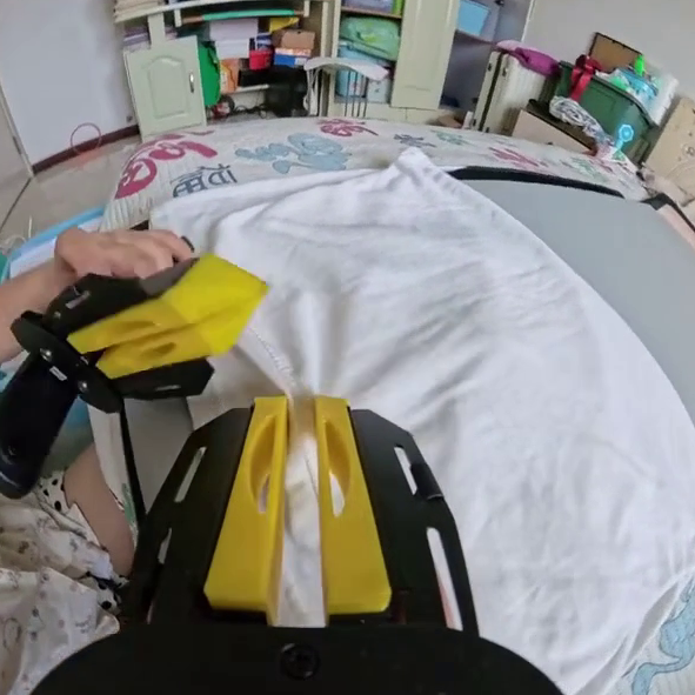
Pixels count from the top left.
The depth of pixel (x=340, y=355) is 37.8 cm.
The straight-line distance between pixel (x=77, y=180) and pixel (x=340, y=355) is 455.1 cm.
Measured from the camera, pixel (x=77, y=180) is 290.2 cm away.
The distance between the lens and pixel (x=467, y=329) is 41.3 cm.
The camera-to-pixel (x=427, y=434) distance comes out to 32.5 cm.
